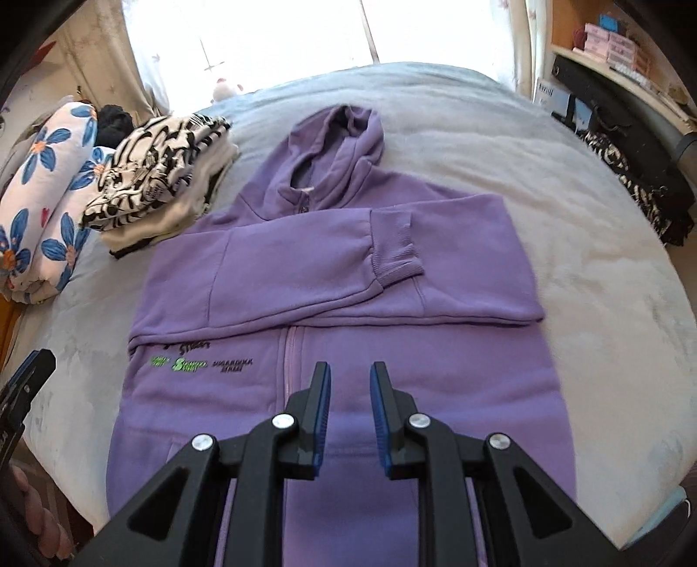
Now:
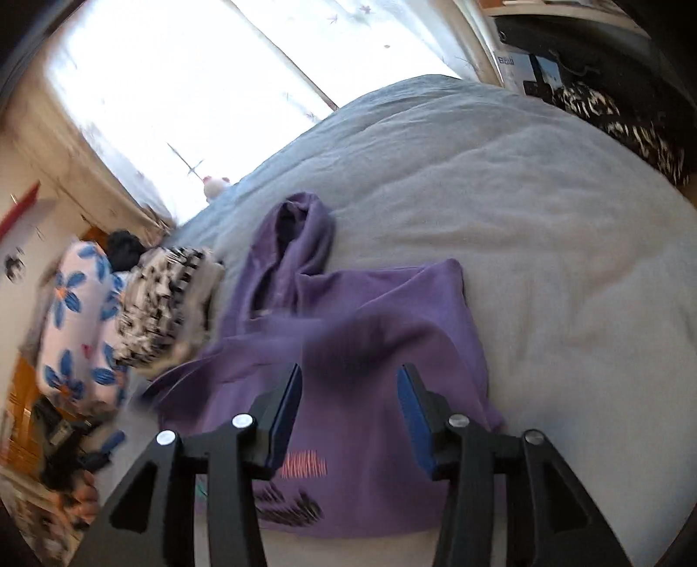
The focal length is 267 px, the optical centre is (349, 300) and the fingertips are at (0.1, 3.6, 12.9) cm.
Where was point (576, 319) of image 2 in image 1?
[585, 270]
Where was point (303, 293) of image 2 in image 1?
[362, 177]
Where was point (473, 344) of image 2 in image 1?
[522, 256]
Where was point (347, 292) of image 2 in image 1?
[404, 191]
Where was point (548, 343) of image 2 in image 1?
[567, 276]
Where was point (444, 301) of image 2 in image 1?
[500, 218]
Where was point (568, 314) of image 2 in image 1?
[580, 265]
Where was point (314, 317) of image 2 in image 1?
[366, 202]
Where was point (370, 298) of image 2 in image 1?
[428, 200]
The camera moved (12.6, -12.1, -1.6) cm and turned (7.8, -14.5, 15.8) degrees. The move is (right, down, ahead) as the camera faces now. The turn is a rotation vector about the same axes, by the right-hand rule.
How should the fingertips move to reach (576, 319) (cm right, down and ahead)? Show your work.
Match in image 1: (585, 270)
Lens distortion: too large to triangulate
Depth ≈ 18.8 cm
Right of the camera ≈ 21.9 cm
Down from the camera ≈ 1.8 cm
From the fingertips = (right, down, depth) - fingertips = (21.9, 1.8, 18.8) - (0.1, 3.6, 12.9) = (21.8, -1.8, 5.9) cm
Would closing now pinch that exact spot? no
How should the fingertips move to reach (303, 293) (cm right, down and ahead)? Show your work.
Match in image 1: (362, 177)
Lens distortion: small
Corrected for the turn = (362, 177) rotated by (-7.8, 14.5, -15.8) degrees = (400, 208)
Disparity in x = 400 - 303 = 97 px
Pixels from centre = 400 - 349 = 51 px
Depth = (focal length × move right - pixels from centre × move ahead) / disparity = (267 × 12.6 - 51 × (-1.6)) / 97 = (3364.2 - (-81.6)) / 97 = 3445.8 / 97 = 35.5 cm
Right of the camera = (x - centre x) × depth / focal length = (303 - 349) × 35.5 / 267 = -6.1 cm
Down from the camera = (y - centre y) × depth / focal length = (293 - 300) × 35.5 / 267 = -0.9 cm
From the fingertips = (right, down, depth) - fingertips = (-6.1, -0.9, 35.5) - (0.1, 3.6, 12.9) = (-6.2, -4.5, 22.6) cm
Would closing now pinch that exact spot? no
